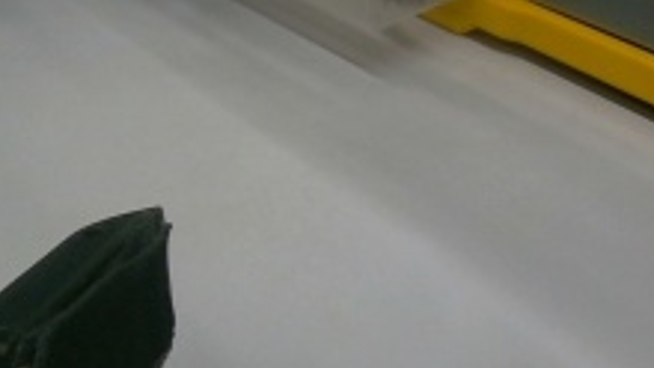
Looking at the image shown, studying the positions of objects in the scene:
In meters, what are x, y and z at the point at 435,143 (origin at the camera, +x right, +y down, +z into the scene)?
(0.041, -0.015, 0.241)

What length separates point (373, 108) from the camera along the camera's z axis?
258mm

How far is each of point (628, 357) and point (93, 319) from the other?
0.146 metres

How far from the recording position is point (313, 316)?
0.565 ft

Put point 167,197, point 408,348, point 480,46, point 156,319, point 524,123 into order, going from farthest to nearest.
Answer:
point 480,46
point 524,123
point 167,197
point 408,348
point 156,319

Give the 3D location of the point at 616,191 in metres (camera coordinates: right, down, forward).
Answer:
(0.104, 0.003, 0.225)

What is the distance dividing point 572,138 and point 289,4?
15.8 centimetres

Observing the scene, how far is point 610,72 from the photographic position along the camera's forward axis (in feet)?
0.887

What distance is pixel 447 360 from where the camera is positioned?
16.3cm

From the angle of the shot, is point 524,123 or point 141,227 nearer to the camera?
point 141,227

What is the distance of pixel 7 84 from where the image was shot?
0.254 metres

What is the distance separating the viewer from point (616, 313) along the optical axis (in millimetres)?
178

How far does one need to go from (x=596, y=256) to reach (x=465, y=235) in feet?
0.136

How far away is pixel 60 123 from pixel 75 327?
184 mm

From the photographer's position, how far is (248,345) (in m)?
0.163

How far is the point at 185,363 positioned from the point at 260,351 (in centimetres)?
1.8

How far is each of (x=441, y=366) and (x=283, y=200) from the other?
76 mm

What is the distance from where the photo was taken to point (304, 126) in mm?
245

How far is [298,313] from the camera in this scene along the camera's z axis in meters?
0.173

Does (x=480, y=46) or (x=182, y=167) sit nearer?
(x=182, y=167)

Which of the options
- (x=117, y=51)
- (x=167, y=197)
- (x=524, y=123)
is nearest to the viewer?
(x=167, y=197)

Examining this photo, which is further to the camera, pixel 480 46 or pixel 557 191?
pixel 480 46

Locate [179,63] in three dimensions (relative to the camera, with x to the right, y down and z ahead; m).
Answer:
(-0.061, -0.050, 0.276)
